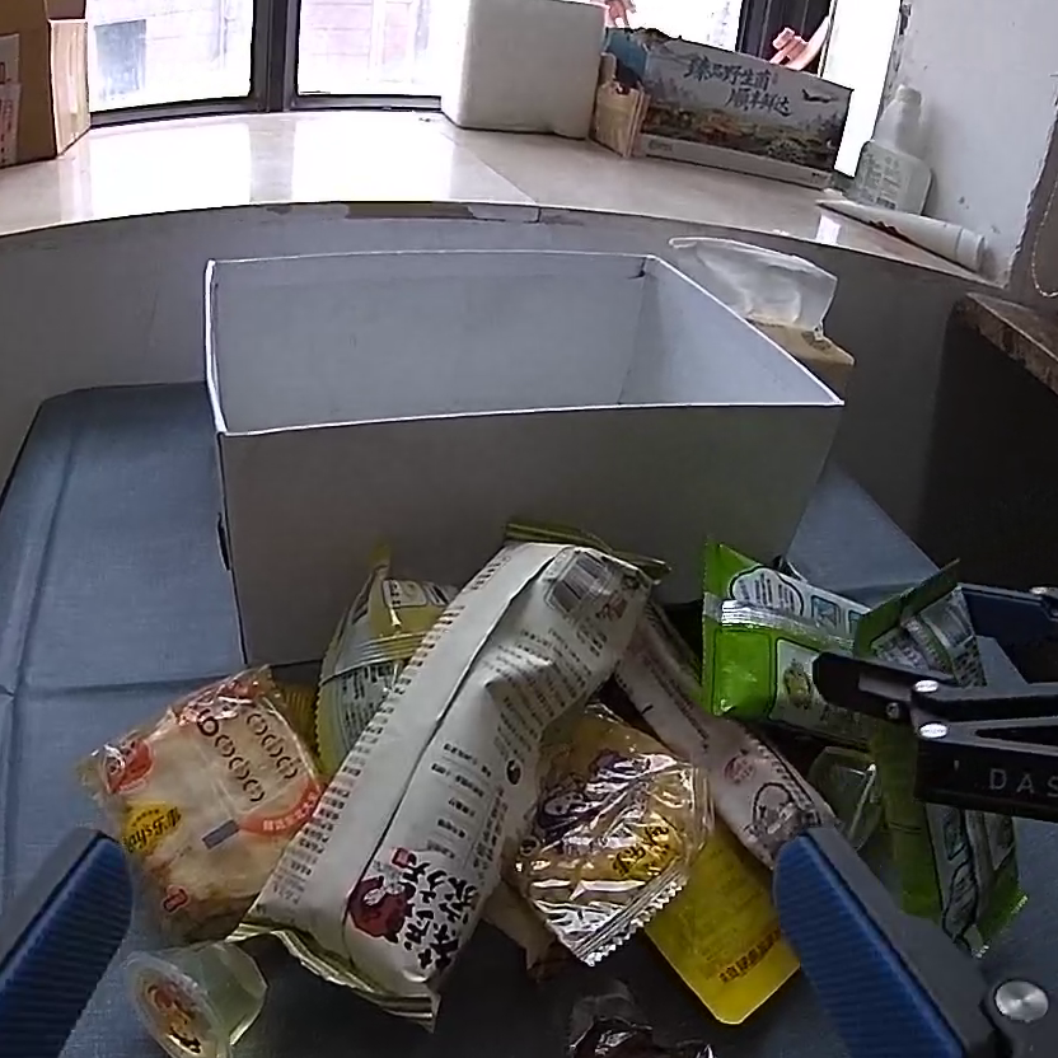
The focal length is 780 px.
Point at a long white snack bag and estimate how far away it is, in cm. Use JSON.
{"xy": [378, 890], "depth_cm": 20.5}
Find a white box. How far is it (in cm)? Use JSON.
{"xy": [611, 448], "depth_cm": 31.5}
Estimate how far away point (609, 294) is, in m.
0.485
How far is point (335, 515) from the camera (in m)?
0.298
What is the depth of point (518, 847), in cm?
23.7
